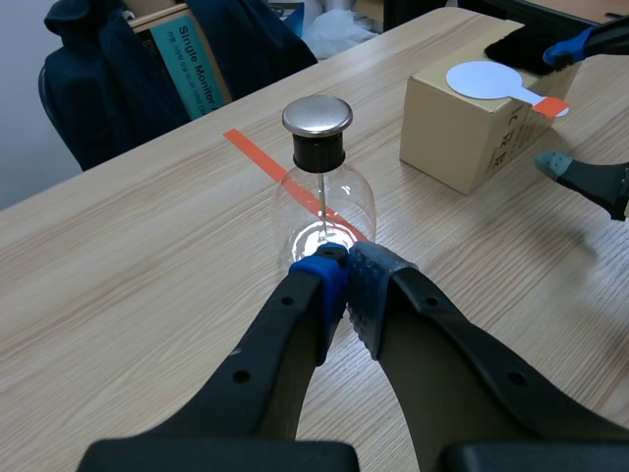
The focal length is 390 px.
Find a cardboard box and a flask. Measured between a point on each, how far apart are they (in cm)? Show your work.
Cardboard box: pixel (171, 34), depth: about 55.3 cm
Flask: pixel (324, 204), depth: about 30.7 cm
Offset in the image plane: about 34.7 cm
Depth offset = 55.3 - 30.7 = 24.6 cm
Distance = sqrt(offset in the image plane^2 + depth offset^2) = sqrt(34.7^2 + 24.6^2) = 42.5 cm
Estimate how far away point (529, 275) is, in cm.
34.5
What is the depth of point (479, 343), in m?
0.075
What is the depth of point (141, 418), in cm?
29.7
